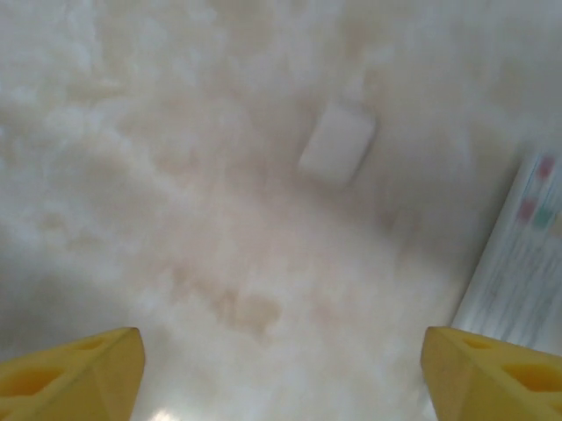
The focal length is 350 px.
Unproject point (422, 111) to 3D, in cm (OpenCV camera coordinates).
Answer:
(10.0, -7.3, 24.3)

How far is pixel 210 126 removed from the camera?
0.795 feet

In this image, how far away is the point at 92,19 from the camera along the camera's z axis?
255mm

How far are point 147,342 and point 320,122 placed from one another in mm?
187

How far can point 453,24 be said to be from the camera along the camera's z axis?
0.25 m

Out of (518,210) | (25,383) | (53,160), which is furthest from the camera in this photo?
(53,160)

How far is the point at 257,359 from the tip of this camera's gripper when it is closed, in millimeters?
139

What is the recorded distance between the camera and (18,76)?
0.815 feet

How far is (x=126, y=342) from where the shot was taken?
0.08 meters

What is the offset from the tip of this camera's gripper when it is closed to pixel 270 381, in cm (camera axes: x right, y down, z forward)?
(-0.8, 7.1, 12.4)

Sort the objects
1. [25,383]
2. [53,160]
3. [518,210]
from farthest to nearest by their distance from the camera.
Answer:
[53,160]
[518,210]
[25,383]

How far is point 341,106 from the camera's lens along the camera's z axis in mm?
244

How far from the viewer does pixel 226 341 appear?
221mm

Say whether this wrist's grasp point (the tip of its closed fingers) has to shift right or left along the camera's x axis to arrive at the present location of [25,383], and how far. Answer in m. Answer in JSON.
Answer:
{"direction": "left", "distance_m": 0.053}

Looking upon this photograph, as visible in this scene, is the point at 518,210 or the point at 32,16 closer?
the point at 518,210

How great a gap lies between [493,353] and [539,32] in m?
0.28

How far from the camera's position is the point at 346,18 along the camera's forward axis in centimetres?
25.4

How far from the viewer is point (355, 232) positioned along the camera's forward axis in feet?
0.76

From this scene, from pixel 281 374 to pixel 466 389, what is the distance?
0.536 ft

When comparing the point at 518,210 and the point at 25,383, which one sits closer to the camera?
the point at 25,383

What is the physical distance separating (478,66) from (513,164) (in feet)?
0.25

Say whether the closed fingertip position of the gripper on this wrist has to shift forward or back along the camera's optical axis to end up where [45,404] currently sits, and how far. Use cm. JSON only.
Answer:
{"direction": "back", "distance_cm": 3.6}

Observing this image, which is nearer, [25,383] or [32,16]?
[25,383]

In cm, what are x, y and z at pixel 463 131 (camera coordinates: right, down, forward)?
(12.8, -5.9, 24.1)

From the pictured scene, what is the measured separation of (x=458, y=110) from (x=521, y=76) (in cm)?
5.4

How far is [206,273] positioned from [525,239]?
0.20 meters

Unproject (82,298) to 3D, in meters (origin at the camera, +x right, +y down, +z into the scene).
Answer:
(-0.130, 0.056, 0.225)
